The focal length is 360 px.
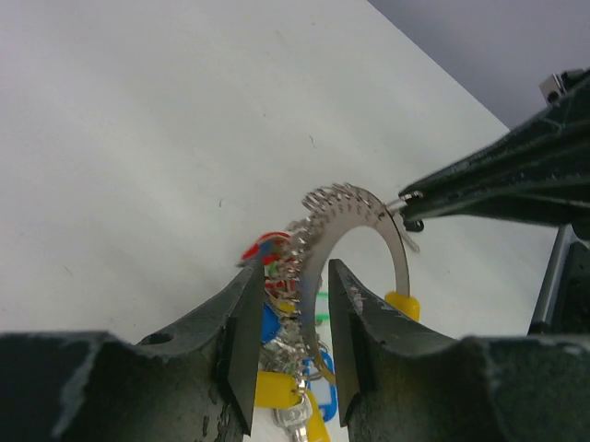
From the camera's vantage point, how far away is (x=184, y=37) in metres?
0.394

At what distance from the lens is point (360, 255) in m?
0.340

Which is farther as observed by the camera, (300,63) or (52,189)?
(300,63)

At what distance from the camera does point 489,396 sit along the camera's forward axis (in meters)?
0.030

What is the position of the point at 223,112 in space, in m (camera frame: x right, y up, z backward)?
(-0.077, 0.108, -0.361)

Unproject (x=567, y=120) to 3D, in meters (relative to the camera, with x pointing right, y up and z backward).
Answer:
(0.088, 0.033, -0.118)

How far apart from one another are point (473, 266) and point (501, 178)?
0.302m

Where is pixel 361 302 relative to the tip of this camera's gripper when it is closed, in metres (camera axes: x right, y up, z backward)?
(0.019, -0.003, 0.053)

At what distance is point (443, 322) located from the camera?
1.116 feet

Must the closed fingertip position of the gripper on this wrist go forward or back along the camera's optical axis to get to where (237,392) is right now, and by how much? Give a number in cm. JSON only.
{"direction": "back", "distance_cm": 7.0}

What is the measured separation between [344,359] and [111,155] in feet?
0.889

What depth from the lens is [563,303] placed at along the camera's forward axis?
0.418m

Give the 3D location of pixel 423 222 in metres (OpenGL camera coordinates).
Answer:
(0.137, -0.002, -0.399)

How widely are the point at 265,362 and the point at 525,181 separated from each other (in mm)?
189

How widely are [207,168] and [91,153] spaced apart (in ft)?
0.300

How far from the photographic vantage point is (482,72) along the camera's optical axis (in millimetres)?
629

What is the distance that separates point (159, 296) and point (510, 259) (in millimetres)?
395

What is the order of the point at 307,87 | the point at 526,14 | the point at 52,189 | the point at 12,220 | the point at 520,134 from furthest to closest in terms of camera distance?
1. the point at 526,14
2. the point at 307,87
3. the point at 52,189
4. the point at 12,220
5. the point at 520,134

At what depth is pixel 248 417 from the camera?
9.7cm

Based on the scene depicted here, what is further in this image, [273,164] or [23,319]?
[273,164]

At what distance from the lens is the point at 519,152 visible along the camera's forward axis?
0.124 m

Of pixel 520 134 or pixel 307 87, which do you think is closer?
pixel 520 134

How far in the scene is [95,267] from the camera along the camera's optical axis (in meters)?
0.243

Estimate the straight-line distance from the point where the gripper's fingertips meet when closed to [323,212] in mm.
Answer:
39

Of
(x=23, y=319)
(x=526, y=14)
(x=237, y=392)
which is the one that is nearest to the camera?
(x=237, y=392)

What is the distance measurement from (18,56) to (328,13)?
420 mm

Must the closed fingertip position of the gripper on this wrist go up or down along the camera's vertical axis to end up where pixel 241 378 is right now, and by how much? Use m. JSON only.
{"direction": "down", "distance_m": 0.018}
